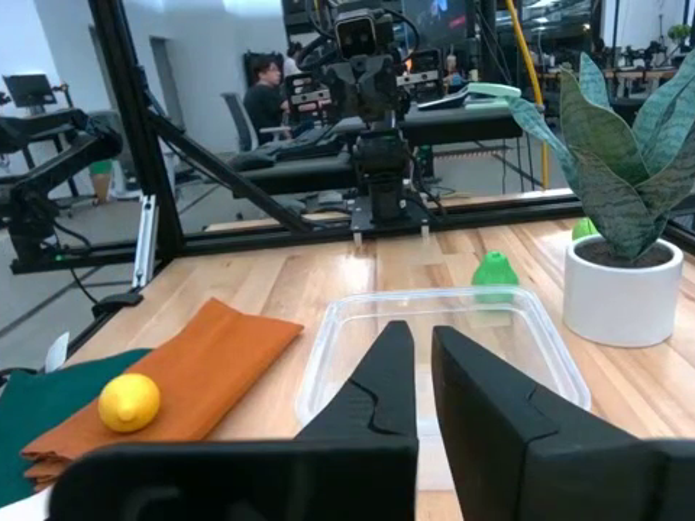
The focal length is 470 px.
To slide the white plant pot at pixel (621,298) to the horizontal centre of the photo, which way should it move, right or left? Answer in JSON. -> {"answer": "left"}
To keep the potted plant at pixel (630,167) in view, which half of the photo should you cover, the right or left? Answer in JSON. -> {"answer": "left"}
If the robot grabbed at the view's centre and missed the potted plant, on which side of the potted plant did that attempt land, right or left? Answer in JSON. -> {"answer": "left"}
Suppose a camera move to centre the white plant pot at pixel (621,298) is too large. Which side of centre will the white plant pot at pixel (621,298) end up on, right or left? Answer in JSON. -> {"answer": "left"}
